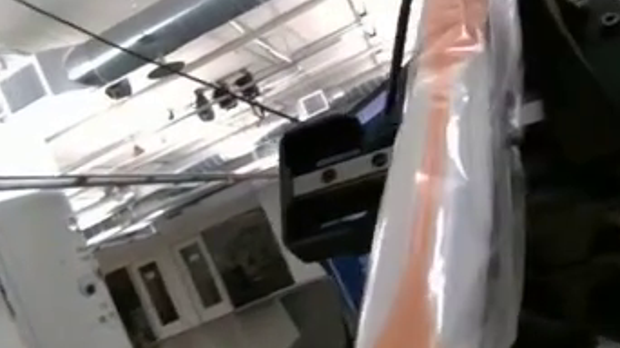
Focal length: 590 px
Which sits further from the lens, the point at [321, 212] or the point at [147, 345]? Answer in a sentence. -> The more distant is the point at [147, 345].
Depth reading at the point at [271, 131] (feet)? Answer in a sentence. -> The depth is 17 ft.
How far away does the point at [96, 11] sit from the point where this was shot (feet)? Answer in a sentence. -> That's 12 ft.
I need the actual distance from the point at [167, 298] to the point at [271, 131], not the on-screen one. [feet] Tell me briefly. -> About 6 ft apart.
